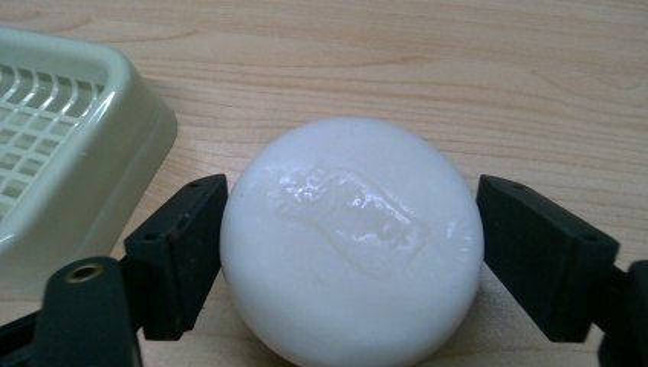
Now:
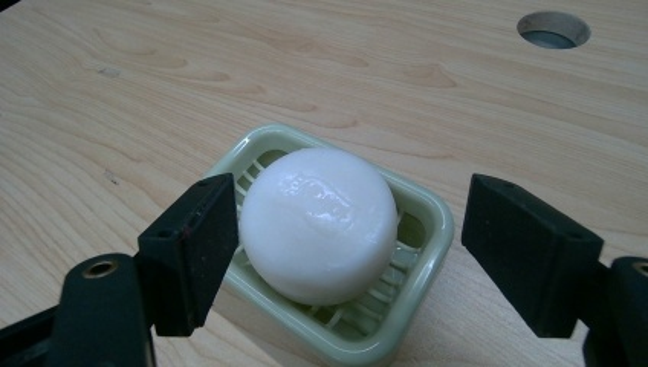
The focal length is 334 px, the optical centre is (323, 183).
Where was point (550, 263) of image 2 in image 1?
on the gripper
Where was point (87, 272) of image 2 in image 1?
on the gripper
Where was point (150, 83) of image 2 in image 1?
out of view
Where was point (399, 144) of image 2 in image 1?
[139, 32]
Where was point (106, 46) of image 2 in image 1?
out of view
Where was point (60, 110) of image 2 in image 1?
out of view
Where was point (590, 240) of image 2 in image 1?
on the gripper
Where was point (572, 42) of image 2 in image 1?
out of view
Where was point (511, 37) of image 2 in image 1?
out of view
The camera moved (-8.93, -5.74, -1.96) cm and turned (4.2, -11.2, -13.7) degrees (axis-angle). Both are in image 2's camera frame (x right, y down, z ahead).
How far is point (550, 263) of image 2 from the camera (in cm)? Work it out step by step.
Match in image 1: it moves with the camera, so can't triangulate
Estimated depth ≈ 6.8 cm
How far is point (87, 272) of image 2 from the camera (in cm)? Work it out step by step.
Match in image 1: it moves with the camera, so can't triangulate
Estimated depth ≈ 6.3 cm
